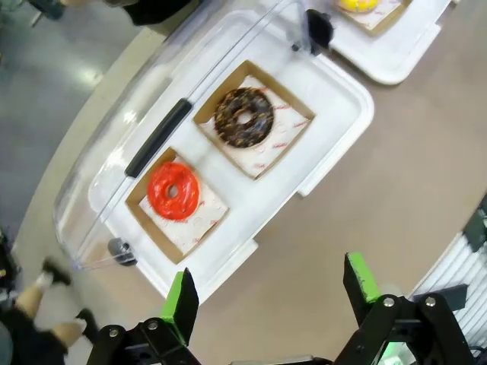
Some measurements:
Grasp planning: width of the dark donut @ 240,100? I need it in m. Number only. 0.087
